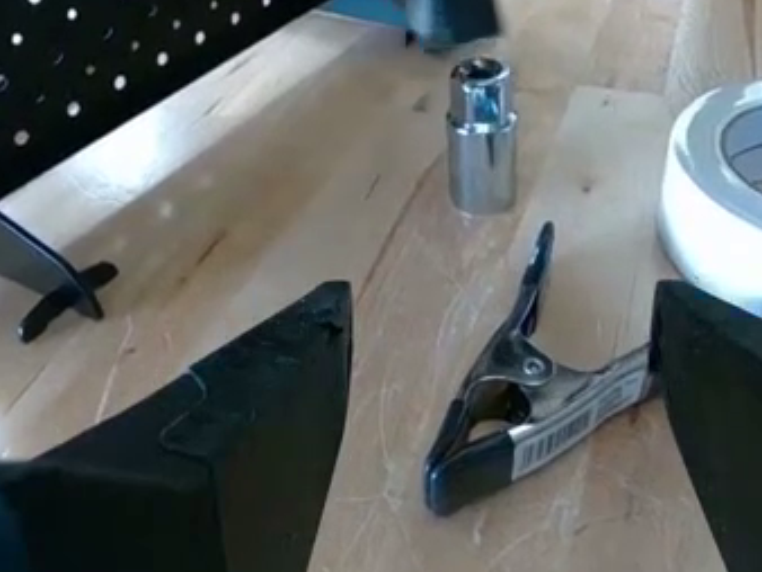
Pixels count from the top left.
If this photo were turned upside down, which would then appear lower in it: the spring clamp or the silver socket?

the silver socket

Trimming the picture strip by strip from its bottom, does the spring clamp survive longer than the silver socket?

no

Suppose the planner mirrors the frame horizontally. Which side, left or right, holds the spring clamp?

left

